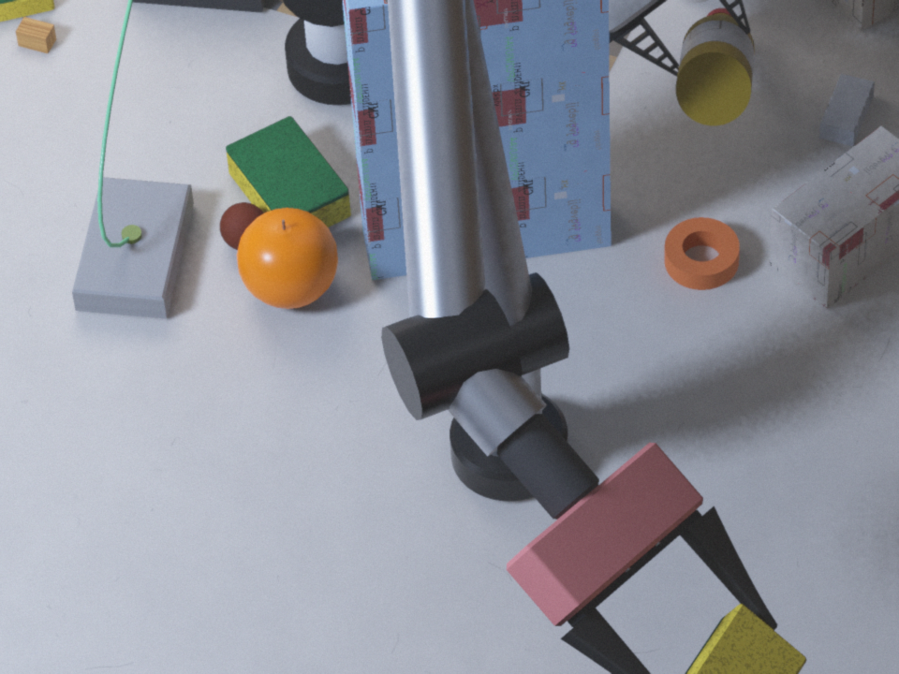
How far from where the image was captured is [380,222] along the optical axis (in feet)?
10.425

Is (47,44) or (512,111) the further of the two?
(47,44)

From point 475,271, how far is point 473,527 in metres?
0.376

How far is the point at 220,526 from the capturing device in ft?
10.141

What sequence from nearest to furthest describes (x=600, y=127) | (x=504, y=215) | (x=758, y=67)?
1. (x=504, y=215)
2. (x=600, y=127)
3. (x=758, y=67)

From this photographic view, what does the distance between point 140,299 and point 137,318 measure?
0.026 m

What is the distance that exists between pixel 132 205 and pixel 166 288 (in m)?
0.092

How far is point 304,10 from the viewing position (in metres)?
3.270

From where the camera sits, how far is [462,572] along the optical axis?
3.056 m

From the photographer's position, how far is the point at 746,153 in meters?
3.302

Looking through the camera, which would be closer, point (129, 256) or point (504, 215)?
point (504, 215)

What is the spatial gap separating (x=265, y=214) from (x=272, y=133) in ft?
0.387

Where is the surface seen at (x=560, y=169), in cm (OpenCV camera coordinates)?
(8.8, -13.3, 316.0)

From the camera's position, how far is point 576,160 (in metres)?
3.154

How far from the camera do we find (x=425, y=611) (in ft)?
9.958

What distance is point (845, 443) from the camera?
10.227 ft

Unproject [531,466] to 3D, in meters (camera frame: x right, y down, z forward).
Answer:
(0.056, 0.089, 2.741)

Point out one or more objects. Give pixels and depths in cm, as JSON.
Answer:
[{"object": "block", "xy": [36, 35], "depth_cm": 338.8}, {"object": "bottle", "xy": [715, 69], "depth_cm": 314.2}]
